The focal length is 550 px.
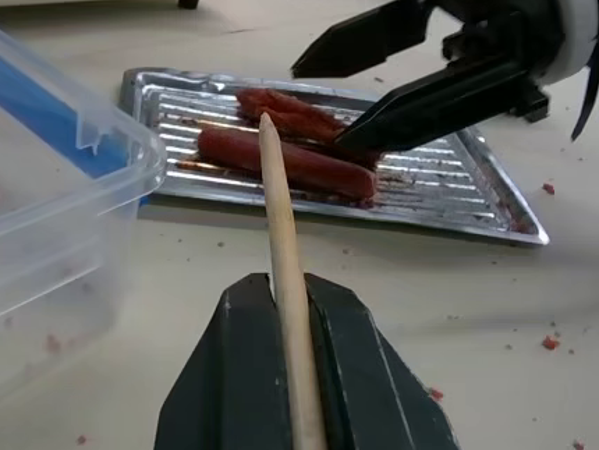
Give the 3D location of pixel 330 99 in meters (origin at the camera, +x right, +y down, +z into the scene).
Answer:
(0.020, -0.083, 0.374)

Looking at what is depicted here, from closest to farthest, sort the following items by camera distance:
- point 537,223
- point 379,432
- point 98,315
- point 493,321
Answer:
1. point 379,432
2. point 98,315
3. point 493,321
4. point 537,223

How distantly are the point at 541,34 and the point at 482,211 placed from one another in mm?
107

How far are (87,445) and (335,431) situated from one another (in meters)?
0.110

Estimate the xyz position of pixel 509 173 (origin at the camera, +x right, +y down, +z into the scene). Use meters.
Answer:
(0.135, -0.033, 0.374)

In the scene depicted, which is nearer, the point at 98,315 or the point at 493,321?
the point at 98,315

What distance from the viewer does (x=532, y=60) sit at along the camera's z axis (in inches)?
9.64

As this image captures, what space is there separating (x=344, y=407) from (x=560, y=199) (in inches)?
13.40

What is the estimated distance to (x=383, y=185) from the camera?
1.029 ft

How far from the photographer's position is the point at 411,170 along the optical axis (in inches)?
13.34

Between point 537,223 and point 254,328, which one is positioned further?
point 537,223

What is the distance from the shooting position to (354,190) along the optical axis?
284 millimetres

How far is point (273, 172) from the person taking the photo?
134mm

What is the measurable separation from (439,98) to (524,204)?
11.0cm

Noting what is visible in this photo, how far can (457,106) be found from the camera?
0.827 ft

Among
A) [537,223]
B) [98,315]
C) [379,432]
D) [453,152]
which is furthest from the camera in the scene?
[453,152]

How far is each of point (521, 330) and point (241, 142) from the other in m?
0.157

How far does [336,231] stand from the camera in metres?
0.264

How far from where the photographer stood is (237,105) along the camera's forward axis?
34.7 centimetres

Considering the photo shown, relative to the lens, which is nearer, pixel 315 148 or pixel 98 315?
pixel 98 315

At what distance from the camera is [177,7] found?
0.500m

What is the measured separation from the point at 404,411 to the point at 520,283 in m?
0.228

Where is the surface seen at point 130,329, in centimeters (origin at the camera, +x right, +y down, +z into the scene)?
(-5.8, 3.6, 18.3)
